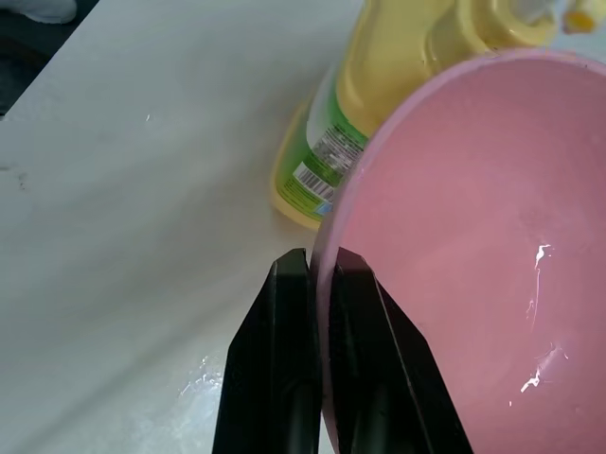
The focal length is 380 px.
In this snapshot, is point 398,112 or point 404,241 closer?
point 398,112

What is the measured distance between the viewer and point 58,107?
0.742 ft

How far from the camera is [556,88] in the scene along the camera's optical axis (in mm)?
101

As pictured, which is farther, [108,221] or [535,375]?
[108,221]

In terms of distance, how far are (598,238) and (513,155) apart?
52 mm

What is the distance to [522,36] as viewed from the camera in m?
0.114

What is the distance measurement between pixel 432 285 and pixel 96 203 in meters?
0.192

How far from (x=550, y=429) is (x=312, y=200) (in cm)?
14.2

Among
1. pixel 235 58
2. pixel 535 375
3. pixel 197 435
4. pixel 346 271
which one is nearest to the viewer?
pixel 346 271

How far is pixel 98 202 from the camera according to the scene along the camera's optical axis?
0.726 ft

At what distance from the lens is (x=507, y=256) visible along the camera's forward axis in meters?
0.142

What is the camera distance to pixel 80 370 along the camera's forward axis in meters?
0.200

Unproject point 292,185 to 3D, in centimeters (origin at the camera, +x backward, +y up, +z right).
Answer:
(-20.4, 2.2, -0.3)

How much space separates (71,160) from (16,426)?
145 mm

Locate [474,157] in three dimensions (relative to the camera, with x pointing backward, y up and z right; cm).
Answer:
(-12.5, 2.3, 5.9)

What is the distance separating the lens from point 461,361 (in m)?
0.138

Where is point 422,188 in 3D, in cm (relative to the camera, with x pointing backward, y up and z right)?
(-12.4, 1.3, 4.1)

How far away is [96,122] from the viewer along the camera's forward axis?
0.231 meters

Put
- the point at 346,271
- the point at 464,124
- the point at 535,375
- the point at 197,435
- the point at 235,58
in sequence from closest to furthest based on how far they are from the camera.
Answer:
1. the point at 346,271
2. the point at 464,124
3. the point at 535,375
4. the point at 197,435
5. the point at 235,58

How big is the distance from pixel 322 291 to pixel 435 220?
2.84 inches

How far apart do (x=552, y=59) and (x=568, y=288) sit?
9.8 cm

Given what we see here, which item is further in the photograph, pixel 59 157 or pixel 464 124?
pixel 59 157

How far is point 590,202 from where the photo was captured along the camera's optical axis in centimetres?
13.7
